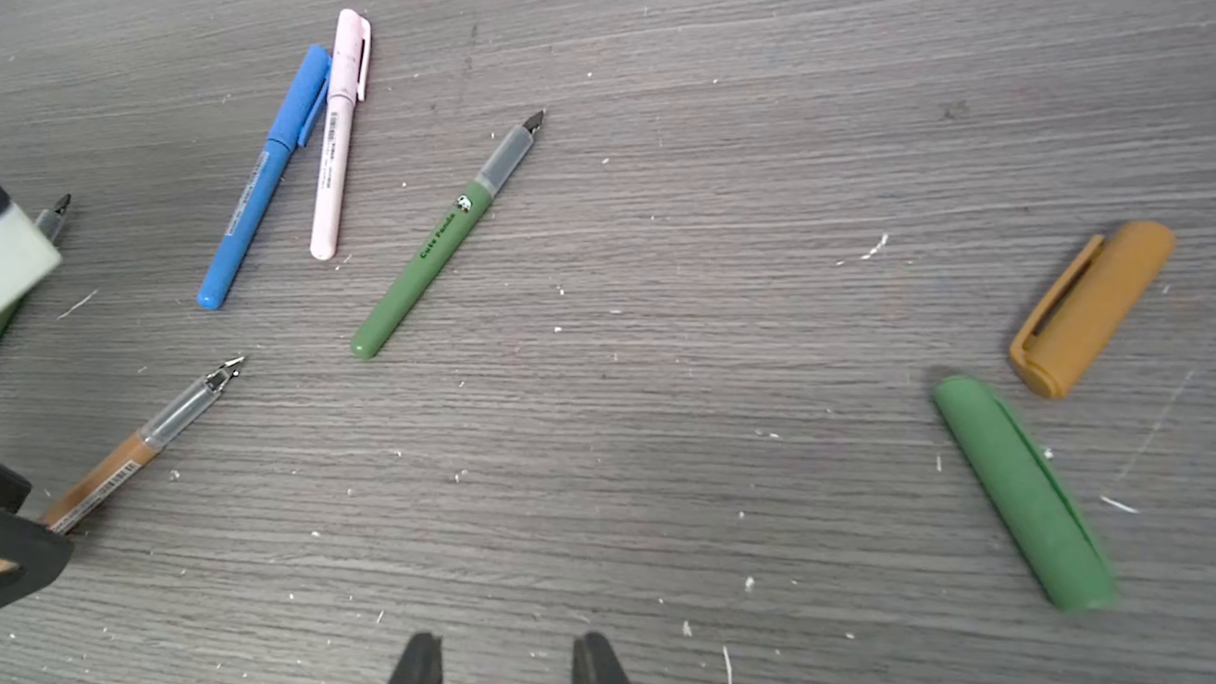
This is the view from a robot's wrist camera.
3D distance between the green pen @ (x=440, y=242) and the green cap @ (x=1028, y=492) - 7.8 inches
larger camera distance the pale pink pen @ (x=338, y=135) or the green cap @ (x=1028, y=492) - the pale pink pen
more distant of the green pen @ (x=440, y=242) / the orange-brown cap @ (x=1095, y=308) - the green pen
